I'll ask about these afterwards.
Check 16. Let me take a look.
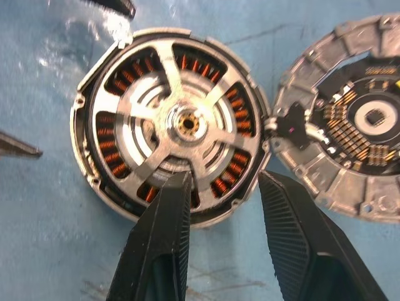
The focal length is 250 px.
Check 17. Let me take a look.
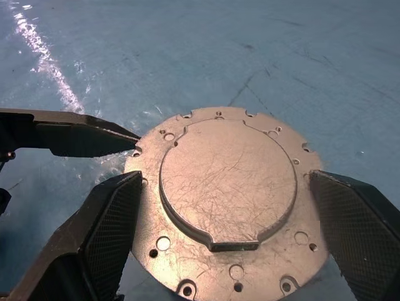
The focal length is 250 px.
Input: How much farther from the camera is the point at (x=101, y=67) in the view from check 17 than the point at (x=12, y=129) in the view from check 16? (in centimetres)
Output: 11.0 centimeters
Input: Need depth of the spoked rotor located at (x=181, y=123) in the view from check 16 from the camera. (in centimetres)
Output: about 11.6 centimeters
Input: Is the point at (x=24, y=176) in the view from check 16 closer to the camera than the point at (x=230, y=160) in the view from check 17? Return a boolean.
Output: false
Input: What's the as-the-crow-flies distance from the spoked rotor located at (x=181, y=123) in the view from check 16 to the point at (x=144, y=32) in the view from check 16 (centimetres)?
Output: about 4.6 centimeters
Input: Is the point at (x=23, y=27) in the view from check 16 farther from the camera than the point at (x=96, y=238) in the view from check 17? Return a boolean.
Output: true
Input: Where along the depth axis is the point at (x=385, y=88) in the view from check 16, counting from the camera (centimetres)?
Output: about 11.2 centimeters
